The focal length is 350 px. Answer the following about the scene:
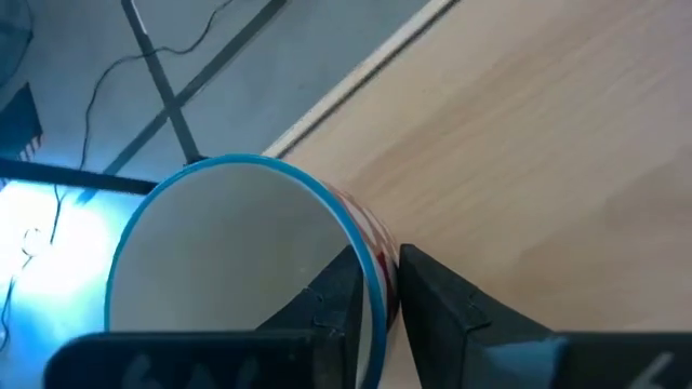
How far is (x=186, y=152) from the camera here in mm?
1512

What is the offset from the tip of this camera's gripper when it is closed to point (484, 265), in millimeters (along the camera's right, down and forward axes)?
(55, 13, 58)

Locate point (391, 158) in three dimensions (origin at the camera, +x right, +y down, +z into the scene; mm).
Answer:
(23, -22, 192)

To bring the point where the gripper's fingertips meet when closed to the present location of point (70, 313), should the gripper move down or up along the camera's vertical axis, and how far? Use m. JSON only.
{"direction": "down", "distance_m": 0.577}

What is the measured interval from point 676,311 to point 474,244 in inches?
3.13

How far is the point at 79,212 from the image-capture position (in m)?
1.85

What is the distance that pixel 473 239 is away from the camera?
0.17 meters

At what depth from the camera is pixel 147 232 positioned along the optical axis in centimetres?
11.6

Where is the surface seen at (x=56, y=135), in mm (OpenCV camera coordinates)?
(-1670, -358, 1978)

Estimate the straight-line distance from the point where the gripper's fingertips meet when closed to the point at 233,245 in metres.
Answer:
0.06

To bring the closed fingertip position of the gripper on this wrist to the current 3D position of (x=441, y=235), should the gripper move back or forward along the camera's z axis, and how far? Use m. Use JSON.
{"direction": "forward", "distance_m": 0.068}

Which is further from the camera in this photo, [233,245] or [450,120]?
[450,120]

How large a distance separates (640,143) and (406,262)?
0.426ft

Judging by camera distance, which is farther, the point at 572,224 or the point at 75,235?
the point at 75,235

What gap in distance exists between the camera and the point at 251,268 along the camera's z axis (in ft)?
0.47

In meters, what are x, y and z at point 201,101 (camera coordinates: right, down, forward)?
(-0.637, -0.420, 1.506)

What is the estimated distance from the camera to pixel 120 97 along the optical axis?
1.75 m

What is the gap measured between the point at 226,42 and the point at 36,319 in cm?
184.0

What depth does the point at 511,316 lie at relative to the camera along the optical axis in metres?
0.06

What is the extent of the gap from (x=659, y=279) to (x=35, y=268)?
2.66 metres

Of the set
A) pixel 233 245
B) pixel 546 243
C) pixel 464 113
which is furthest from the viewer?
pixel 464 113

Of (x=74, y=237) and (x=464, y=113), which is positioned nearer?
(x=464, y=113)

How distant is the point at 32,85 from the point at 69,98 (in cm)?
44.8

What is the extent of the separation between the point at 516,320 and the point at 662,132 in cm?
14.2

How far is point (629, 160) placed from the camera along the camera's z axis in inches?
5.88

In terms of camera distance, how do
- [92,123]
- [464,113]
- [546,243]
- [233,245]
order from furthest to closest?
[92,123] > [464,113] > [546,243] > [233,245]

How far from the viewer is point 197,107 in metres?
1.51
